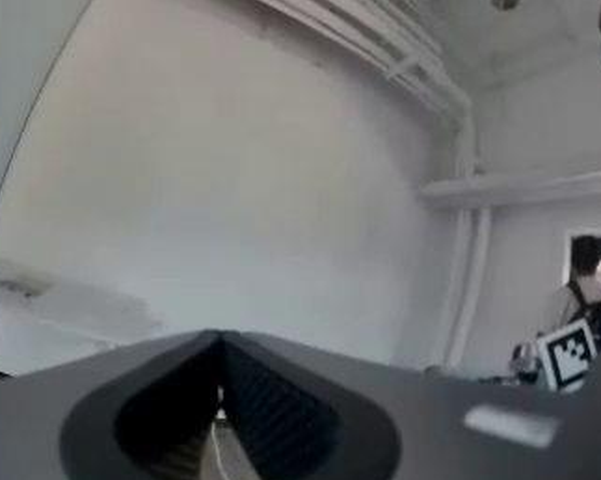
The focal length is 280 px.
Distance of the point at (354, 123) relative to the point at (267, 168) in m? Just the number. 0.73
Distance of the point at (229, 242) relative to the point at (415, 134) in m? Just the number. 1.65
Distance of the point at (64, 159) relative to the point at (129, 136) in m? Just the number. 0.35
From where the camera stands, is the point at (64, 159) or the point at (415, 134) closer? point at (64, 159)
